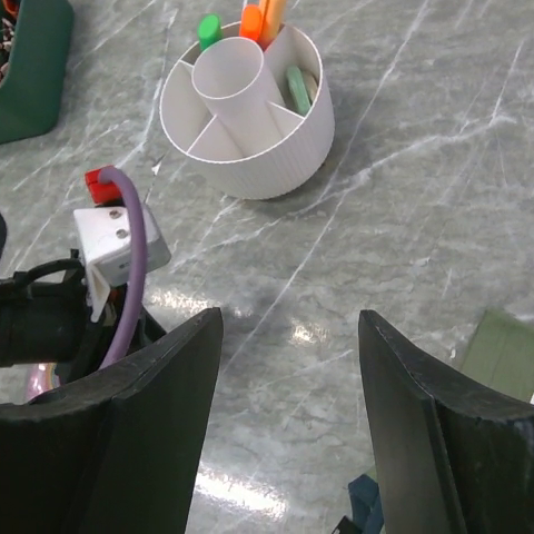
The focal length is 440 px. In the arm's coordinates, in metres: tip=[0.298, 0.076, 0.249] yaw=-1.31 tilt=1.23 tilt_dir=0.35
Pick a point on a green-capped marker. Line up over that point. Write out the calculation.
Green-capped marker: pixel (209, 28)
Where the gripper would land: (370, 380)
Gap right in the image ≈ -0.103 m
Gap up in the image ≈ 0.273 m
Image right, in the arm's axes = (cos(yaw), sin(yaw)) = (cos(-1.31), sin(-1.31)) = (0.258, -0.966)
Image up, in the arm's axes = (-sin(yaw), cos(yaw)) = (0.966, 0.258)
Move = gap right * image right + gap up * image up = -0.103 * (0.258, -0.966) + 0.273 * (0.966, 0.258) = (0.237, 0.170) m
New position = tip + move = (0.298, 0.076) + (0.237, 0.170) = (0.535, 0.246) m
Distance to move = sqrt(0.237^2 + 0.170^2) = 0.292 m
Already lined up (within 0.02 m)? 0.292 >= 0.02, so no
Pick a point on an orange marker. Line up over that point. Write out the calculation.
Orange marker: pixel (251, 21)
Where the gripper would land: (370, 380)
Gap right in the image ≈ -0.069 m
Gap up in the image ≈ 0.277 m
Image right, in the arm's axes = (cos(yaw), sin(yaw)) = (cos(-1.31), sin(-1.31)) = (0.258, -0.966)
Image up, in the arm's axes = (-sin(yaw), cos(yaw)) = (0.966, 0.258)
Move = gap right * image right + gap up * image up = -0.069 * (0.258, -0.966) + 0.277 * (0.966, 0.258) = (0.250, 0.138) m
New position = tip + move = (0.298, 0.076) + (0.250, 0.138) = (0.548, 0.214) m
Distance to move = sqrt(0.250^2 + 0.138^2) = 0.286 m
Already lined up (within 0.02 m)? 0.286 >= 0.02, so no
